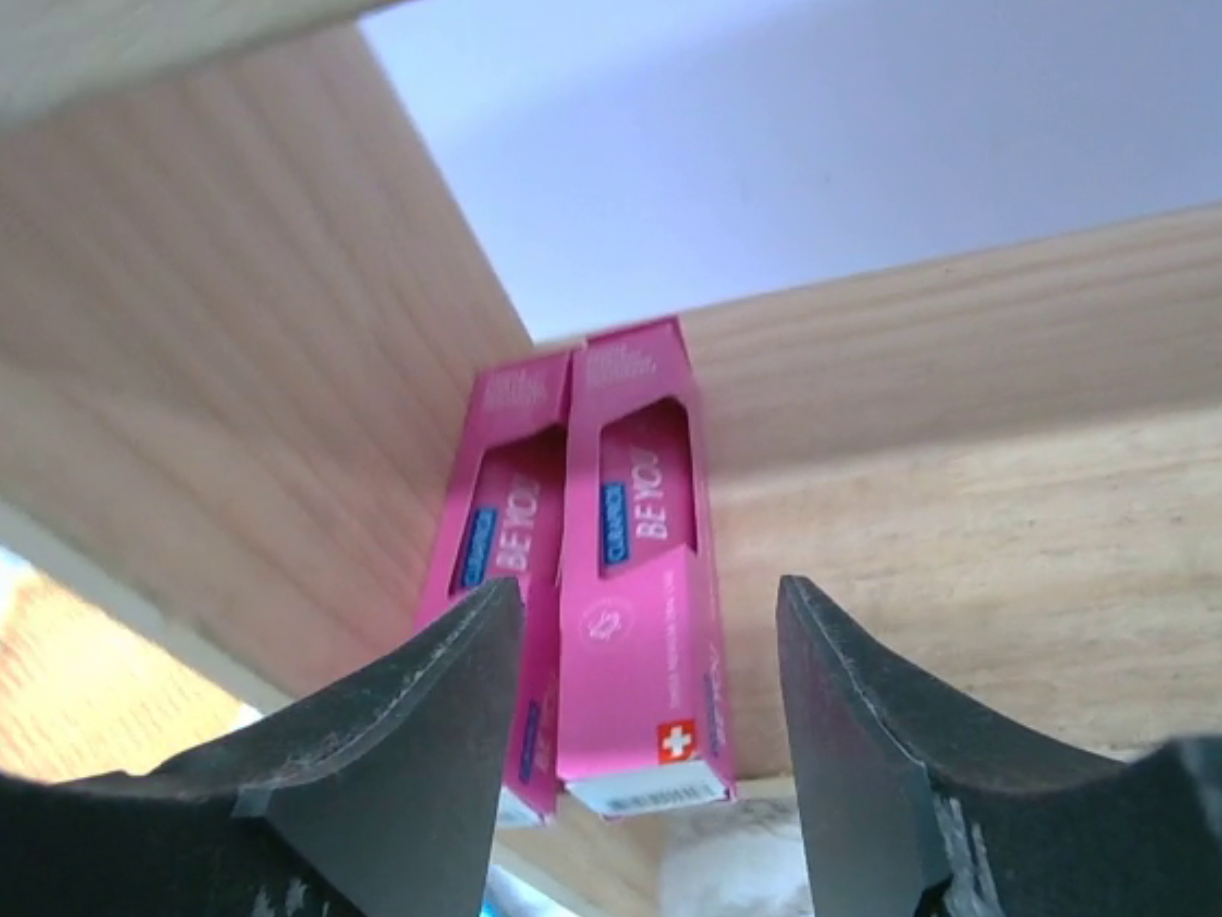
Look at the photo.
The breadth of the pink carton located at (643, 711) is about 4.3 centimeters.
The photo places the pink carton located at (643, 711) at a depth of 21.3 centimeters.
